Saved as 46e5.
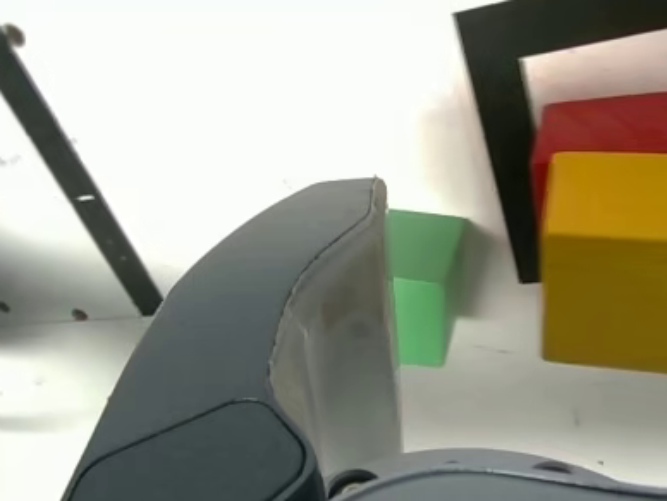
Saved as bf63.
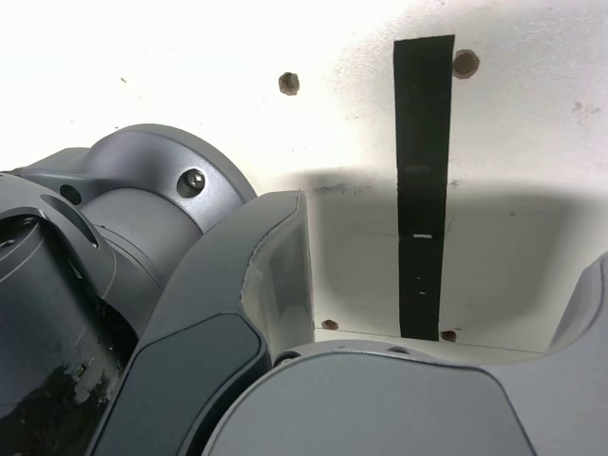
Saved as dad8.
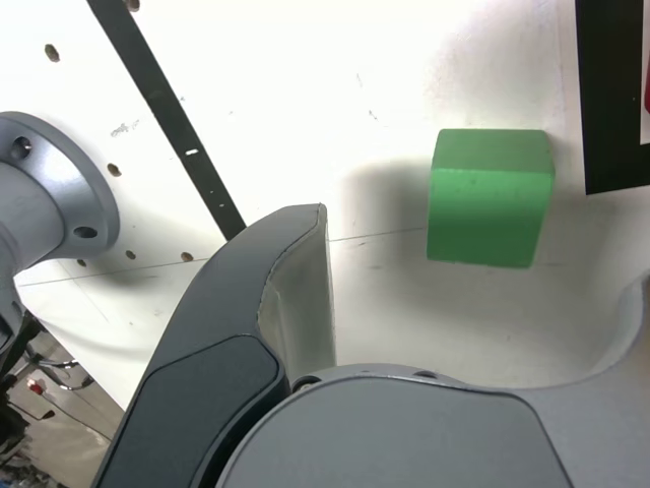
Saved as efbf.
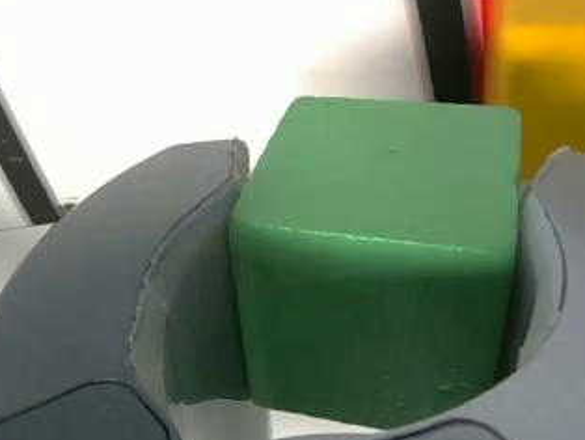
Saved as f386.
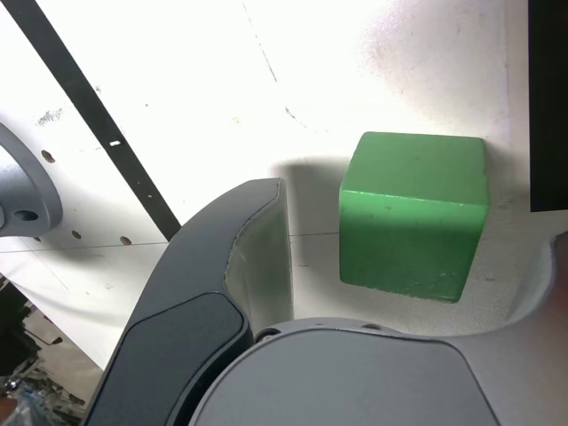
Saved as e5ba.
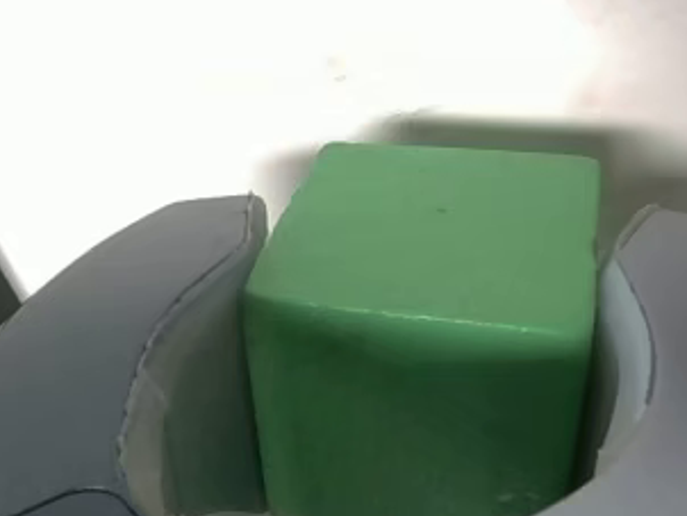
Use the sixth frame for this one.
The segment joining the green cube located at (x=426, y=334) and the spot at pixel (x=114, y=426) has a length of 36 millimetres.
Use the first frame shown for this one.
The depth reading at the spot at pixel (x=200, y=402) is 77 millimetres.
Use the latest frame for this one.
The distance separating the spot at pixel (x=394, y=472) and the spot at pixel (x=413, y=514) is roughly 8 millimetres.
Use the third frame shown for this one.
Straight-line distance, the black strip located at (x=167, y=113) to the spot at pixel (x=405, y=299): 165 millimetres.
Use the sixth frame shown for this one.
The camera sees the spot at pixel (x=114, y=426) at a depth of 78 millimetres.
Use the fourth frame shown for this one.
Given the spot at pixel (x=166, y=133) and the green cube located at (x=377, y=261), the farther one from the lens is the spot at pixel (x=166, y=133).
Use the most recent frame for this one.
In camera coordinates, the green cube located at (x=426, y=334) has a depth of 98 millimetres.
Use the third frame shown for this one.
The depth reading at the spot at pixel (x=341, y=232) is 215 millimetres.
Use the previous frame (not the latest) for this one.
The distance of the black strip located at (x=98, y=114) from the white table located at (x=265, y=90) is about 95 millimetres.
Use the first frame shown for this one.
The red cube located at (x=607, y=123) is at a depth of 191 millimetres.
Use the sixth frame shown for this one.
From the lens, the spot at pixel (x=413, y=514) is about 113 millimetres away.
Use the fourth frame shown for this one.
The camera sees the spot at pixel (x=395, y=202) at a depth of 101 millimetres.
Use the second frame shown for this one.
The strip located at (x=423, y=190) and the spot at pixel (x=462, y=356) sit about 105 millimetres from each other.
